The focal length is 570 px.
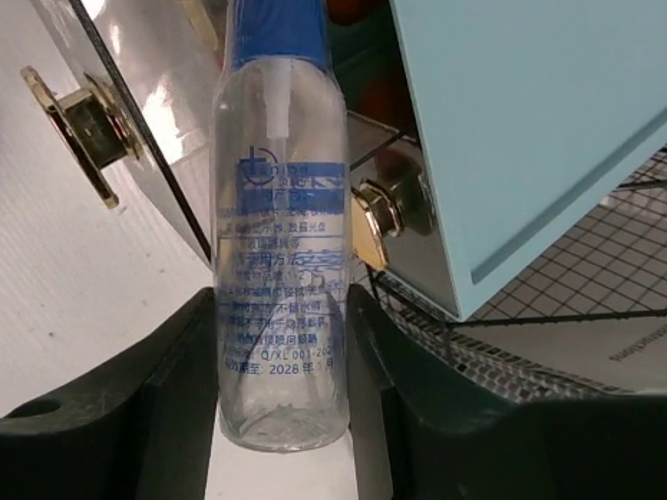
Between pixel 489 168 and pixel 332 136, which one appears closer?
pixel 332 136

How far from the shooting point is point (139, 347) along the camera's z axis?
100 millimetres

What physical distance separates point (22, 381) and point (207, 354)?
214mm

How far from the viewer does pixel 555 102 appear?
0.650 ft

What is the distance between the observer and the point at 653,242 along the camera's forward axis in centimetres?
37.1

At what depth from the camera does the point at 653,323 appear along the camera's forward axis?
0.323m

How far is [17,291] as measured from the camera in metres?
0.258

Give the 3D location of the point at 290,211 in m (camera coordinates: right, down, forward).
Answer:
(-0.010, -0.009, 0.123)

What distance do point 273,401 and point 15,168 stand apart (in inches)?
7.02

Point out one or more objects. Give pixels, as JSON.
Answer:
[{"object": "clear spray bottle", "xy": [280, 191]}]

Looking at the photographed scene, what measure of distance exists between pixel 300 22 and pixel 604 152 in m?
0.162

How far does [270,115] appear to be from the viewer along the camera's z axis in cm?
12.3

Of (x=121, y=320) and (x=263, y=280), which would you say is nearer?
(x=263, y=280)

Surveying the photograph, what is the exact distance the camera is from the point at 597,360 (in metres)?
0.310

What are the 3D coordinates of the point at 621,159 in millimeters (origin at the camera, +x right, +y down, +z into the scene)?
(119, -38, 239)

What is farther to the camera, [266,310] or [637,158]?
[637,158]

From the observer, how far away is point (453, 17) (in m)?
0.151

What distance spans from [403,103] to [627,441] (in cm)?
14.0
